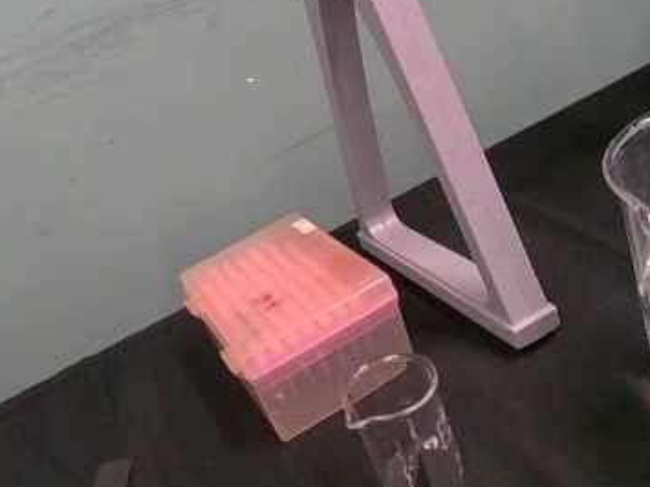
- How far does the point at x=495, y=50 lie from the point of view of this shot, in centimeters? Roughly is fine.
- The depth is 77 cm.
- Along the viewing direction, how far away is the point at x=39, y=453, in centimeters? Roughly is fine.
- It's 37 cm away.
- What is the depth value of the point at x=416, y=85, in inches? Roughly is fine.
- Maybe 12 in.
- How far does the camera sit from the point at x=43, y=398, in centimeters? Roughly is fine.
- 41 cm or so.
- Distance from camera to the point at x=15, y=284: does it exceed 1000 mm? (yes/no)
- No
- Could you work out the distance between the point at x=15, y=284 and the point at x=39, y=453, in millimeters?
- Looks like 321 mm.
